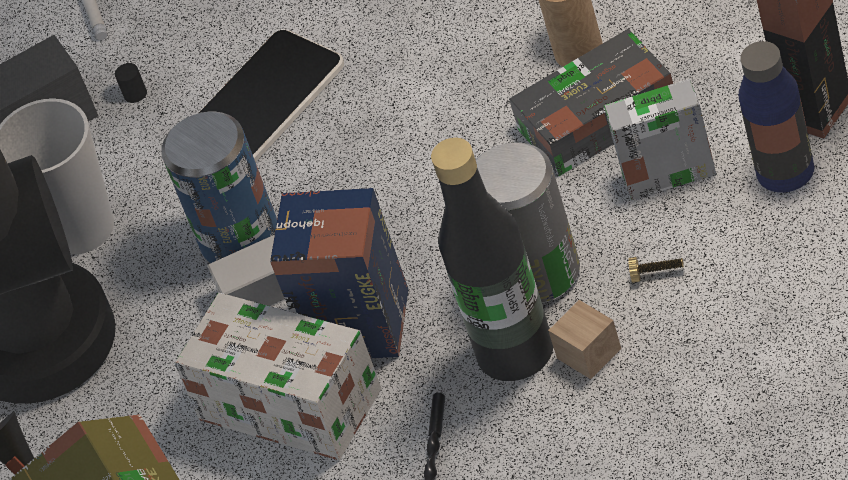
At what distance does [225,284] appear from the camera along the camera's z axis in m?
2.88

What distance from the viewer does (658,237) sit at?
2863 mm

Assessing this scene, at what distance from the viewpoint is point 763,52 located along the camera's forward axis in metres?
2.78

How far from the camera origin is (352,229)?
9.085ft

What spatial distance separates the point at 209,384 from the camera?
2.79 meters

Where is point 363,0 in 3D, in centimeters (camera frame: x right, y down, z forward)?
(-5.0, -20.0, 309.6)

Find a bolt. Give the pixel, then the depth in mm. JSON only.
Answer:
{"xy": [650, 267], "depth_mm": 2831}

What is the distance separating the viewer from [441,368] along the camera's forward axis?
111.32 inches

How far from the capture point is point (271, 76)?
120.12 inches

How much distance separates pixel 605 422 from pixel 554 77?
320mm

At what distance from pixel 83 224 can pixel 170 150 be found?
13.0 cm

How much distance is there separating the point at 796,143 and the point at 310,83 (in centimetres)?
43.4

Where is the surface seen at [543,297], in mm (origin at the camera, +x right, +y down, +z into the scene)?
(91, 44, 2836)

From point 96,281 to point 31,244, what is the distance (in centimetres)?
13.9

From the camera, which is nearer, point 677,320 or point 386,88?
point 677,320

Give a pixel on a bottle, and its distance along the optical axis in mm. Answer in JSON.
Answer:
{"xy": [774, 120], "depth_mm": 2801}

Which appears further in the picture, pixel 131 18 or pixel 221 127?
pixel 131 18

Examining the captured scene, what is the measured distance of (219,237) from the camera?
290.2 cm
